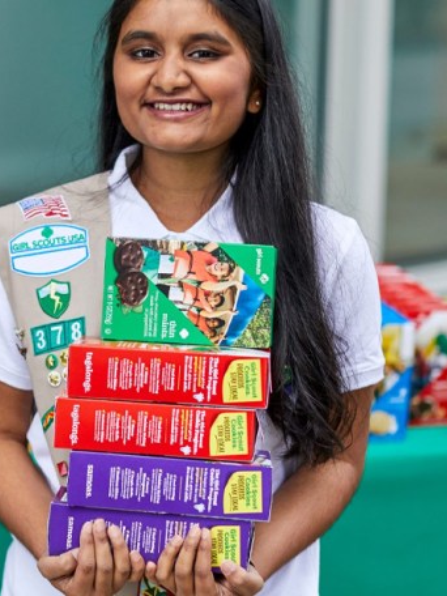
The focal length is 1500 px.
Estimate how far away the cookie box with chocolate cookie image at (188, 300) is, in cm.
170.6
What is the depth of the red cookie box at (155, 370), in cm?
167.6
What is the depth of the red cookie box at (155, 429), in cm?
167.4
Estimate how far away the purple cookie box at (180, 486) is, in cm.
167.6
